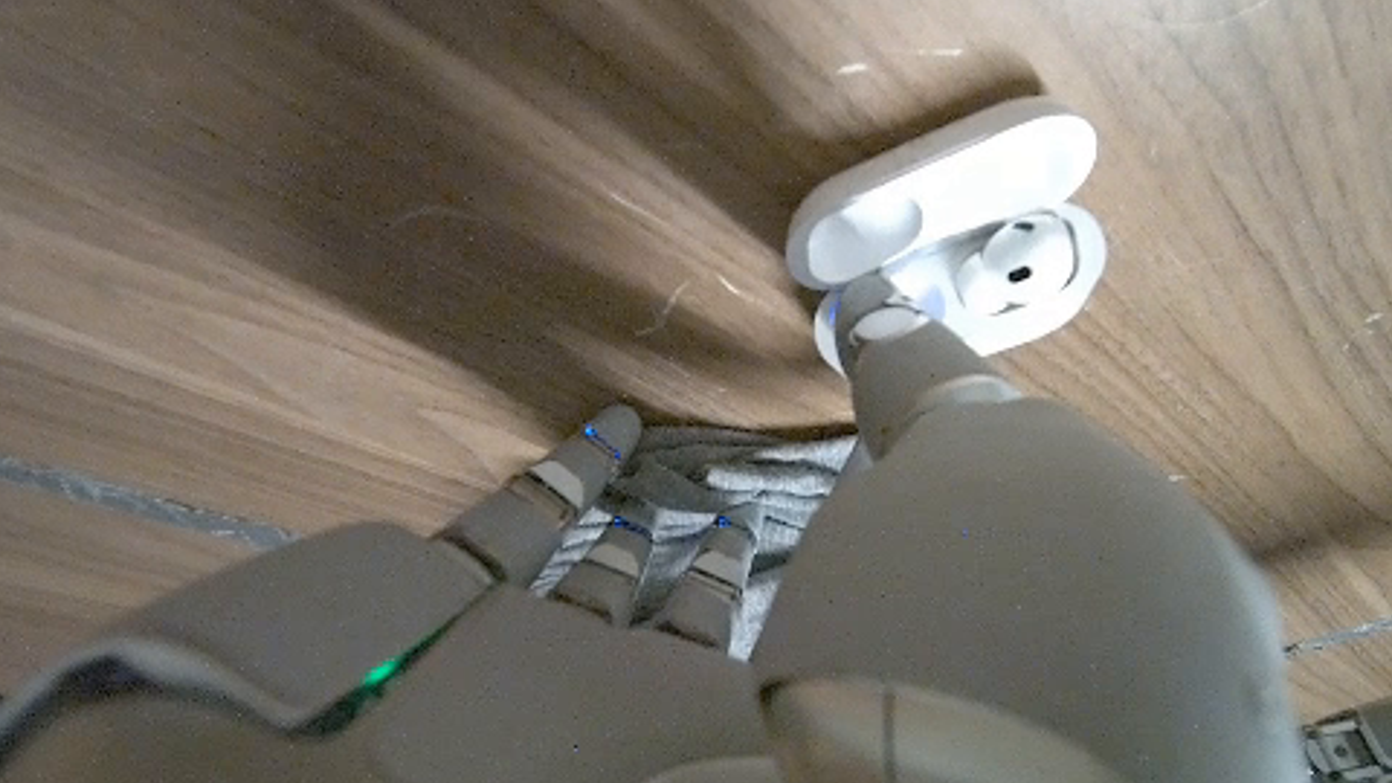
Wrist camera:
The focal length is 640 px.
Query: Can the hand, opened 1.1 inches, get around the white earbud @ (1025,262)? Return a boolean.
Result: true
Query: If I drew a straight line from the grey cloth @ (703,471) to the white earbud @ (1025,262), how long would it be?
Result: 9.4 centimeters
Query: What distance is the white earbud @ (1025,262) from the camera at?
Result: 13.3 centimeters
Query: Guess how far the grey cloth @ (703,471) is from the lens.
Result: 18.3 centimeters
